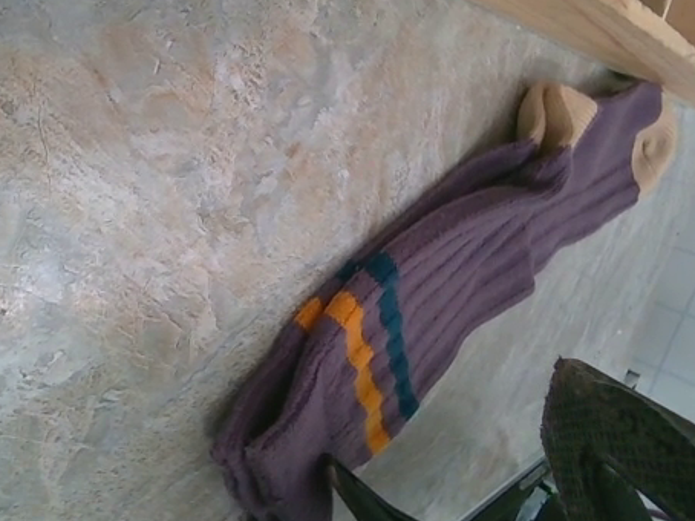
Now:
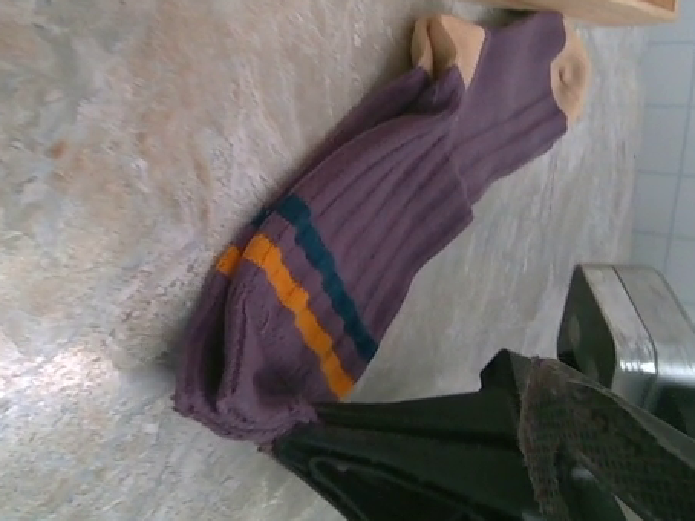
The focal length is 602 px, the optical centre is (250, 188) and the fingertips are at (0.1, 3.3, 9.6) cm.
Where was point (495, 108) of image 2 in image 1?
[579, 177]
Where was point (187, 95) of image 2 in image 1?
[393, 118]
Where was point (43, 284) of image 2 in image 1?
[249, 269]
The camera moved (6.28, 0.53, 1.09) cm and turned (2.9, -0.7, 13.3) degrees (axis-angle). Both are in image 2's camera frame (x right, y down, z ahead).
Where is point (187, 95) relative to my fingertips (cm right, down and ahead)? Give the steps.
Same point in image 1: (393, 118)
Lens distortion: small
Without the rotation = (393, 118) rotated by (-2.9, 0.7, -13.3) degrees = (383, 117)
Parallax in x = 383 − 187 = 196 px
Pixels from centre = 383 − 250 = 133 px
Depth = (focal length × move right − pixels from centre × move ahead) / parallax = (602 × 6.28 − 133 × 1.09) / 196 = (3780.56 − 144.97) / 196 = 3635.59 / 196 = 18.5 cm
Right of the camera = (x − centre x) × depth / focal length = (187 − 250) × 18.5 / 602 = -1.9 cm
Down from the camera = (y − centre y) × depth / focal length = (95 − 188) × 18.5 / 602 = -2.9 cm
Offset = (right, down, depth) − fingertips = (-1.9, -2.9, 18.5) − (0.1, 3.3, 9.6) = (-2.0, -6.2, 8.9) cm
Between the fingers? no
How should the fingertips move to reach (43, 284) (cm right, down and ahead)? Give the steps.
Same point in image 1: (249, 269)
Lens distortion: small
Without the rotation = (249, 269) rotated by (-2.9, 0.7, -13.3) degrees = (279, 297)
Parallax in x = 279 − 43 = 236 px
Pixels from centre = 279 − 250 = 29 px
Depth = (focal length × move right − pixels from centre × move ahead) / parallax = (602 × 6.28 − 29 × 1.09) / 236 = (3780.56 − 31.61) / 236 = 3748.95 / 236 = 15.9 cm
Right of the camera = (x − centre x) × depth / focal length = (43 − 250) × 15.9 / 602 = -5.5 cm
Down from the camera = (y − centre y) × depth / focal length = (284 − 188) × 15.9 / 602 = 2.5 cm
Offset = (right, down, depth) − fingertips = (-5.5, 2.5, 15.9) − (0.1, 3.3, 9.6) = (-5.6, -0.8, 6.3) cm
Between the fingers? no
